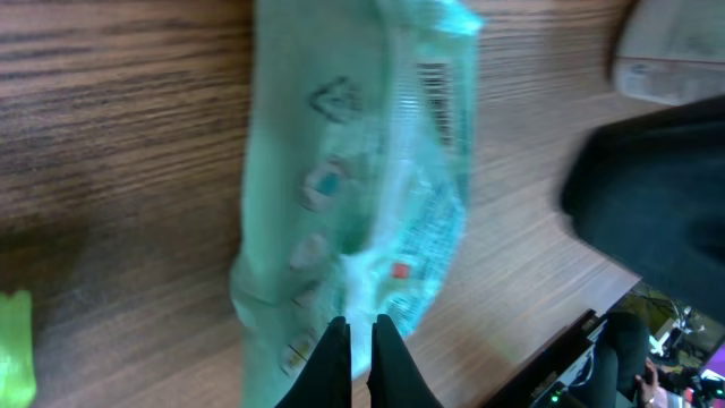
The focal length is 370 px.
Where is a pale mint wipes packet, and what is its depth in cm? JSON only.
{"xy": [356, 194], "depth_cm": 9.7}
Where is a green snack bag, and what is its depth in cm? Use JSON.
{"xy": [24, 389], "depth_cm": 9.0}
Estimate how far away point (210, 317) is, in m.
0.118
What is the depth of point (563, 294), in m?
0.353
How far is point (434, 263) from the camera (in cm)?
12.3
